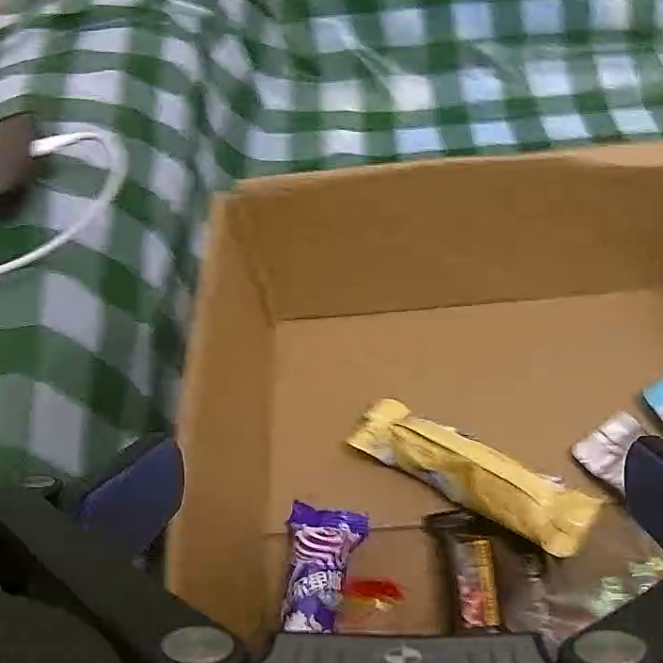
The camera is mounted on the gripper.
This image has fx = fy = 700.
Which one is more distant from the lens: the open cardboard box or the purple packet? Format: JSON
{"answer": "open cardboard box"}
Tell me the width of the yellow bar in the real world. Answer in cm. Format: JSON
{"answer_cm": 3.2}
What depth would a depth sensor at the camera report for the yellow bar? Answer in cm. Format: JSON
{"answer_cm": 31.9}
